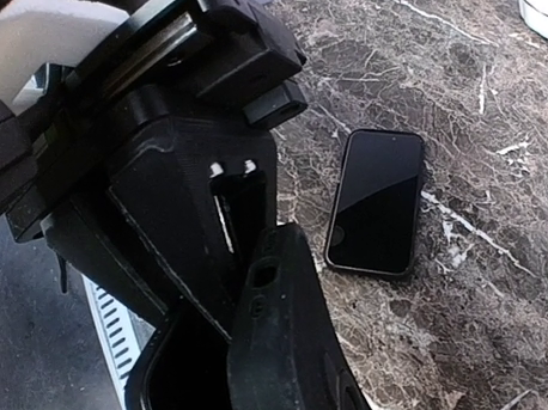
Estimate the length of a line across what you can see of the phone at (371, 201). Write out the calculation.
True span ≈ 7.4 cm
Edge pixels: (335, 198), (418, 207)
Span in pixels = sqrt((418 - 335)^2 + (207 - 198)^2) = 83 px
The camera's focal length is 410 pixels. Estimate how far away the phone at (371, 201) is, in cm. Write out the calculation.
Depth = focal length * true span / span in pixels = 410 * 7.4 / 83 = 36.6 cm
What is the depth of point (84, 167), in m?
0.087
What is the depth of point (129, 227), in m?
0.099
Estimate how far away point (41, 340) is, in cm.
35.5
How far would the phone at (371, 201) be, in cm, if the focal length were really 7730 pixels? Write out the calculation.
Depth = focal length * true span / span in pixels = 7730 * 7.4 / 83 = 689.2 cm
